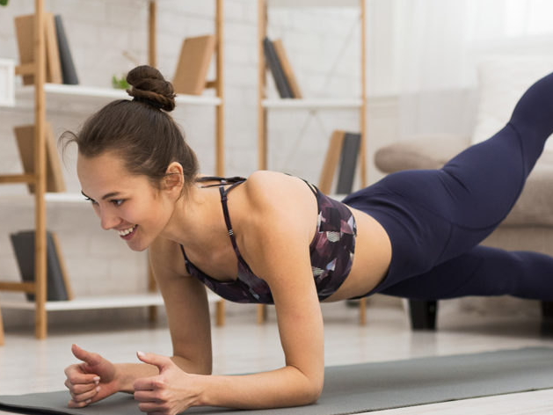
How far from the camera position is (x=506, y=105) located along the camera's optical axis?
12.4 feet

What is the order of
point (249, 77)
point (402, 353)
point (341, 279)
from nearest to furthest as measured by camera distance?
point (341, 279) → point (402, 353) → point (249, 77)

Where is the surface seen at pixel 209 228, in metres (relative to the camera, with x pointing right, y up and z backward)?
(-0.11, -0.03, -1.72)

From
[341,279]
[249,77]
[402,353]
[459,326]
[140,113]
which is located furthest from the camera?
[249,77]

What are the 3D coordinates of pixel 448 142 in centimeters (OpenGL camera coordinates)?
(59, 22, -357)

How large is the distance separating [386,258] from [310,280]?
1.28ft

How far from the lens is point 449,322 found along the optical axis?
395 cm

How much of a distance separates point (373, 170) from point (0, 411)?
122 inches

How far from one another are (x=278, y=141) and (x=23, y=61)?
4.59 ft

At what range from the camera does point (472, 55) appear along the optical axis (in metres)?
4.45

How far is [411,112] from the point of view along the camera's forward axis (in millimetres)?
4559

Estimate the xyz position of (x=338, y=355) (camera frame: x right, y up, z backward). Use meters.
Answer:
(0.17, -0.39, -2.76)

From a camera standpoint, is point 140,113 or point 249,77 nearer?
point 140,113

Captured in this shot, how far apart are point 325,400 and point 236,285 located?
0.26m

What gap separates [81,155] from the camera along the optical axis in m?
1.58

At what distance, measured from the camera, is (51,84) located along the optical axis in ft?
10.8

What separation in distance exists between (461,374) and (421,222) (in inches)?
15.7

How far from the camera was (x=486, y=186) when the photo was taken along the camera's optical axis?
7.17 ft

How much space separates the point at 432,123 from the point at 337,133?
569mm

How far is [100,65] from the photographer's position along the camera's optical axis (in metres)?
3.87

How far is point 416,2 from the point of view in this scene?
15.0ft

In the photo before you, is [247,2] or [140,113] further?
[247,2]
